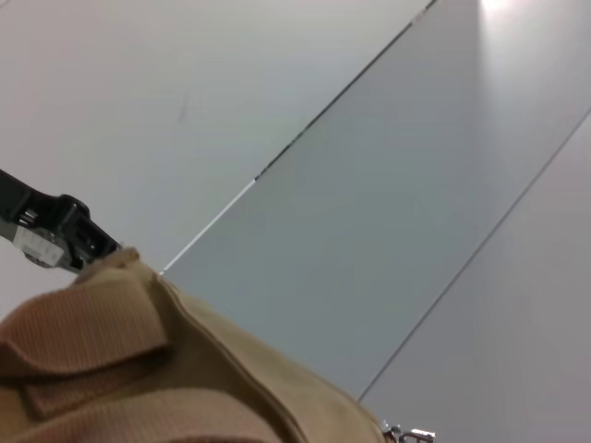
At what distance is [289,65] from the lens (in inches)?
33.11

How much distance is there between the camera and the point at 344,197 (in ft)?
2.60

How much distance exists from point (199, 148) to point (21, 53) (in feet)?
0.83

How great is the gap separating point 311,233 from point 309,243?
0.047 feet

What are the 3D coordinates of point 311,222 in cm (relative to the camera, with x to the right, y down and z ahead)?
(1.4, 0.0, 79.1)

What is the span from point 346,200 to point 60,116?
389mm

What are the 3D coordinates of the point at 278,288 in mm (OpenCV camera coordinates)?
(-32, 90, 762)

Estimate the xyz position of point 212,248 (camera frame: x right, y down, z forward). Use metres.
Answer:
(-0.131, 0.038, 0.822)

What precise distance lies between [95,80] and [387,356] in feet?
1.65

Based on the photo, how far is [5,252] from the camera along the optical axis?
724mm

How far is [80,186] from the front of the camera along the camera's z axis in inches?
29.55

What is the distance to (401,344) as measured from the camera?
686mm

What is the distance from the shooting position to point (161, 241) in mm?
838

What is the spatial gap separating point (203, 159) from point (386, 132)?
0.892 ft

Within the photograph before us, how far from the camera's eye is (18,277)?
0.74 metres

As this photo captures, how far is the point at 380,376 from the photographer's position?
2.225 ft

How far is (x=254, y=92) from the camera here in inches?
32.60

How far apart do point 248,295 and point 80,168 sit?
0.28 metres
